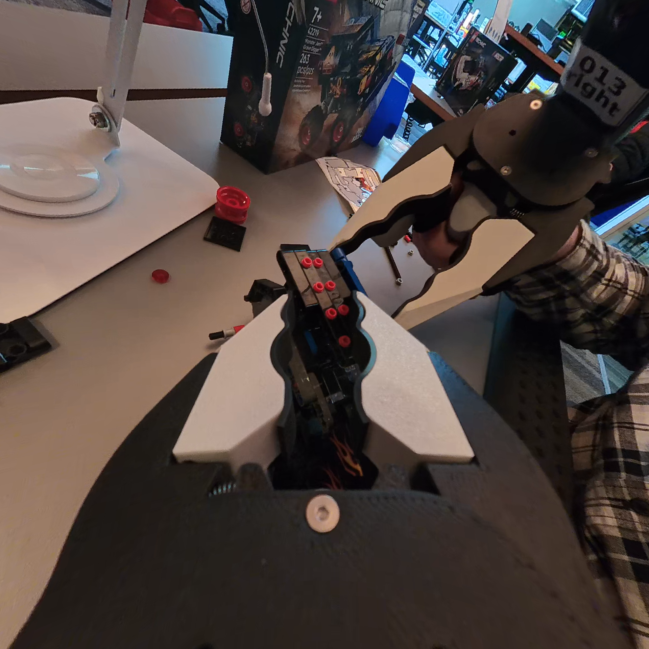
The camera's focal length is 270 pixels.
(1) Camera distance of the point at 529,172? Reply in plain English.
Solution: The point at 529,172 sits 14.9 centimetres from the camera.
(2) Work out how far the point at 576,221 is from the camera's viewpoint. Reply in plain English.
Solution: In this image, the depth of the point at 576,221 is roughly 14.6 centimetres.
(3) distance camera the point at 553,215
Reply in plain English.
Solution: Seen from the camera, the point at 553,215 lies at a depth of 14.9 centimetres.
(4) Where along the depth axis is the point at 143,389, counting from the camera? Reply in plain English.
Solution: The point at 143,389 has a depth from the camera of 16.5 centimetres.
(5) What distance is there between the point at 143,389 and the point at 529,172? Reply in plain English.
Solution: The point at 143,389 and the point at 529,172 are 25.4 centimetres apart.
